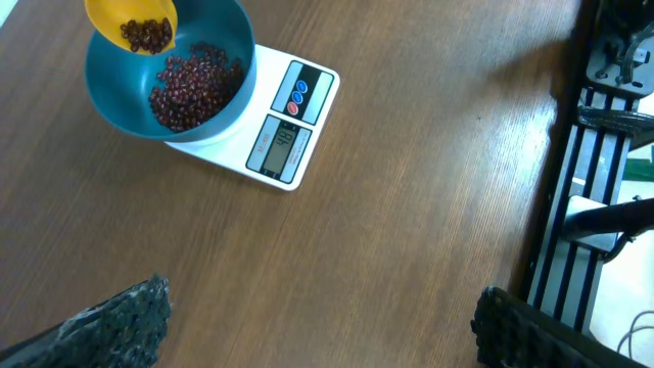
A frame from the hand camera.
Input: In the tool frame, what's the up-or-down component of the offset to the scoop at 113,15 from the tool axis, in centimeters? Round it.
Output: Up by 8 cm.
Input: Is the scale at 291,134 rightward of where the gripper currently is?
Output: No.
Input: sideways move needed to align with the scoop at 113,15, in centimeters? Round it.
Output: Left by 18 cm.
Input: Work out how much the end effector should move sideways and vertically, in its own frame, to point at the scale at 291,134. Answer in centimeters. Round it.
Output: Left by 4 cm, down by 4 cm.
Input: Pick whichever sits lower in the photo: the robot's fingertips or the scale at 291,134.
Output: The robot's fingertips.
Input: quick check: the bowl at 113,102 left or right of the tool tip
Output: Left.
